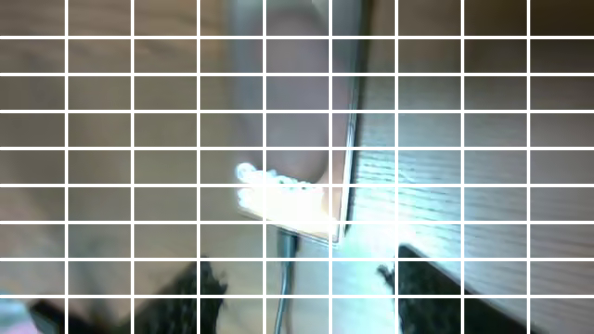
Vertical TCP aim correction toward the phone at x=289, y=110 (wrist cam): up
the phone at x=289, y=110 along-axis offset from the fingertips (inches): 4
